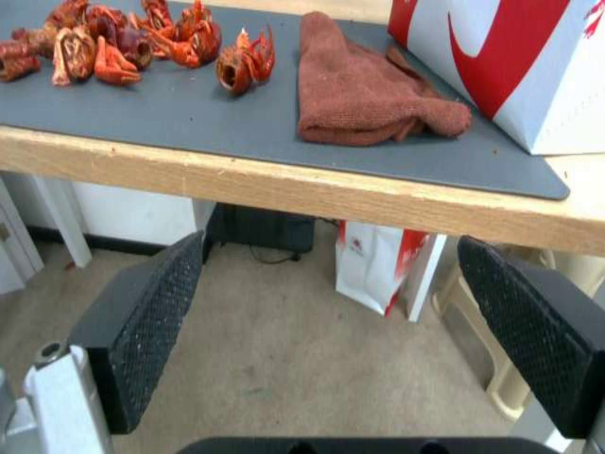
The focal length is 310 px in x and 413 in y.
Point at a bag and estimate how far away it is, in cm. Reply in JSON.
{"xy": [377, 256], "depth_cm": 99.9}
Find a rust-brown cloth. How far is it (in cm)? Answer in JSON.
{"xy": [362, 98], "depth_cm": 22.5}
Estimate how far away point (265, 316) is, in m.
1.01
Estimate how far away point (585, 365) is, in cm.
6.9
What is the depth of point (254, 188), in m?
0.21
